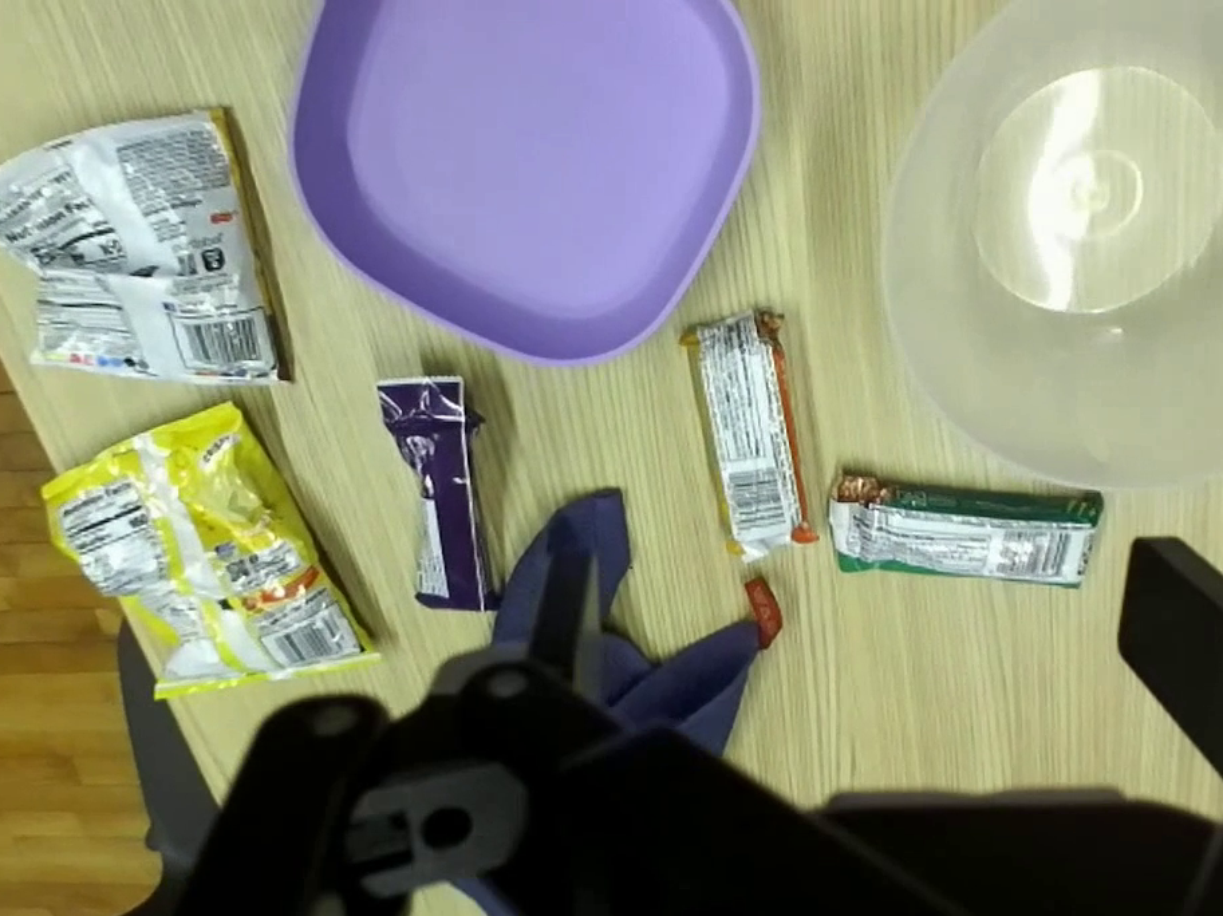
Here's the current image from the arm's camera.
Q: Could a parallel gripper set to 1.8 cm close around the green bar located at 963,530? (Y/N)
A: N
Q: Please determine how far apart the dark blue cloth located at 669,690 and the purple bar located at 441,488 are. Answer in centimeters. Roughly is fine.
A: roughly 17 cm
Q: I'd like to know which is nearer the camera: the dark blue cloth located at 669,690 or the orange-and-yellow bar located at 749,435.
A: the orange-and-yellow bar
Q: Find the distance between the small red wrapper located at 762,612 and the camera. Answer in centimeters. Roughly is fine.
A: roughly 51 cm
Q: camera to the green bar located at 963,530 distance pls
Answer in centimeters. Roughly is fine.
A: roughly 47 cm
